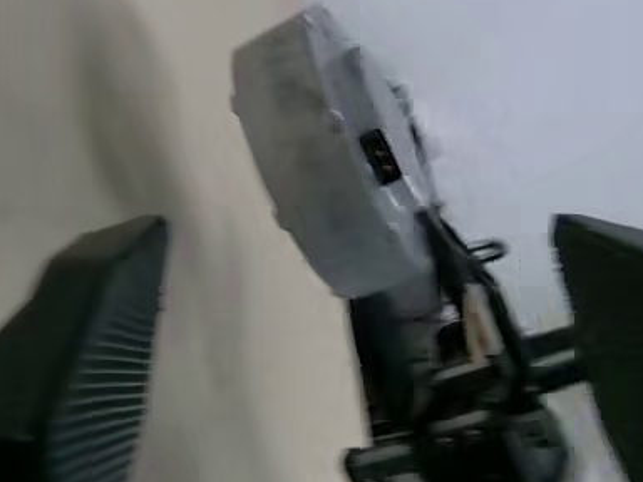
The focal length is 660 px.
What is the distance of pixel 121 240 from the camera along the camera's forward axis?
85 mm

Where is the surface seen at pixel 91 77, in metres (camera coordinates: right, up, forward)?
(-0.074, 0.052, 0.206)

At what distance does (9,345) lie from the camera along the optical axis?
0.066 metres

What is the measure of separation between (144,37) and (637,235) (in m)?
0.214

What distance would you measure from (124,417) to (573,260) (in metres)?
0.066

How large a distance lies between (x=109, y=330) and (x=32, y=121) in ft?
0.382

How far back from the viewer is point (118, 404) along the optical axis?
7.7 cm

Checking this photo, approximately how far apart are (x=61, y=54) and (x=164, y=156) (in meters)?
0.069

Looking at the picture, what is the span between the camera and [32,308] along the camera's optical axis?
0.071 m

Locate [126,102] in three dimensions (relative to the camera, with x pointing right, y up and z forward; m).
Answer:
(-0.069, 0.049, 0.229)

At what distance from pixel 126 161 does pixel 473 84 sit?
2.199 feet

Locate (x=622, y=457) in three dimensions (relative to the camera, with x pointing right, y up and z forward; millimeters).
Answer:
(38, -28, 88)

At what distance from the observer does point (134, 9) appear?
9.78 inches

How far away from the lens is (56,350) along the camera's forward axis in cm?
6.6

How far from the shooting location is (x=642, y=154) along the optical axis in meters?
0.894

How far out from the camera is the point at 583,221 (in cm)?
10.1

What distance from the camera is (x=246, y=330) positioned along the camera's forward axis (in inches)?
12.01

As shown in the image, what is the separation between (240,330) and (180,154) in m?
0.083
